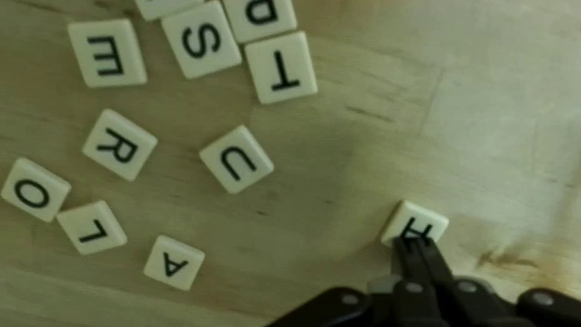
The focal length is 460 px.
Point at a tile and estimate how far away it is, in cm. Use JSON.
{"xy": [104, 41], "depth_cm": 13.6}
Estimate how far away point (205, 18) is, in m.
0.132
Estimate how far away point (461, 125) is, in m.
0.151
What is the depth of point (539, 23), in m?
0.135
